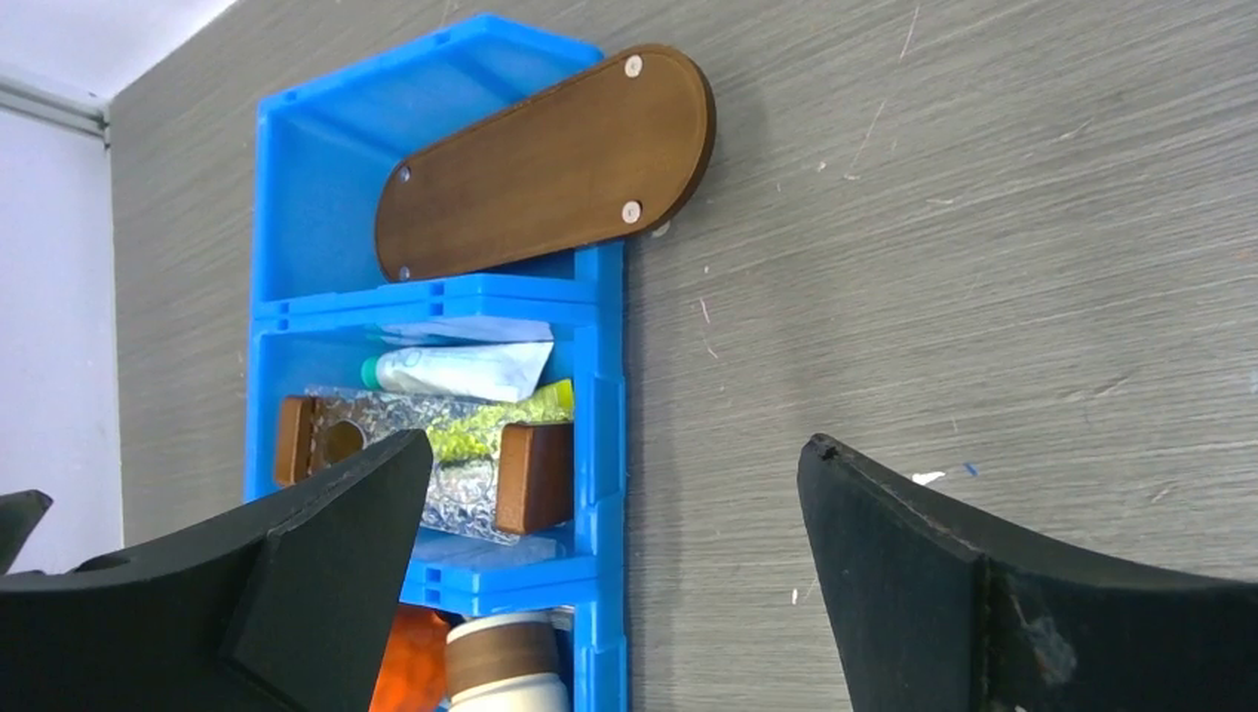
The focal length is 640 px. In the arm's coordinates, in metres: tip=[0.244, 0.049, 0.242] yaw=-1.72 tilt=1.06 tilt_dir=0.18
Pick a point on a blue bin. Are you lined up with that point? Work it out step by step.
Blue bin: pixel (359, 117)
Going straight down, the gripper lands at: (824, 435)
Offset right in the image: about -0.284 m
Offset up in the image: about 0.214 m
Image right, in the arm's axes = (cos(yaw), sin(yaw)) = (cos(-1.72), sin(-1.72)) = (-0.149, -0.989)
Image up, in the arm's axes = (-sin(yaw), cos(yaw)) = (0.989, -0.149)
Move = offset right * image right + offset up * image up = -0.284 * (-0.149, -0.989) + 0.214 * (0.989, -0.149) = (0.254, 0.249) m
Goal = tip + move = (0.244, 0.049) + (0.254, 0.249) = (0.498, 0.298) m
Distance to move = sqrt(0.254^2 + 0.249^2) = 0.356 m
Lined up (within 0.02 m)? 0.356 >= 0.02, so no
